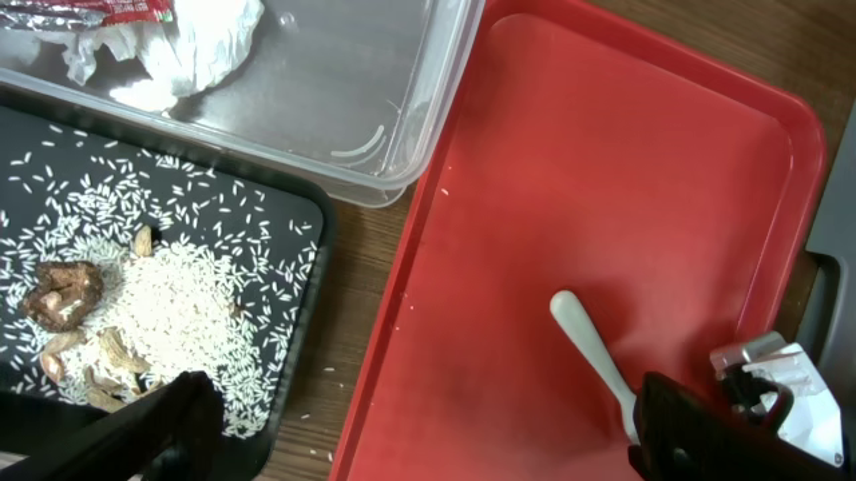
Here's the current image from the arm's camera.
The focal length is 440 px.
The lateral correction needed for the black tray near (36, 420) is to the left.
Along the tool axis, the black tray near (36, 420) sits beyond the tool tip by 11.1 cm.
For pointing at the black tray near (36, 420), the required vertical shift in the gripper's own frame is down.
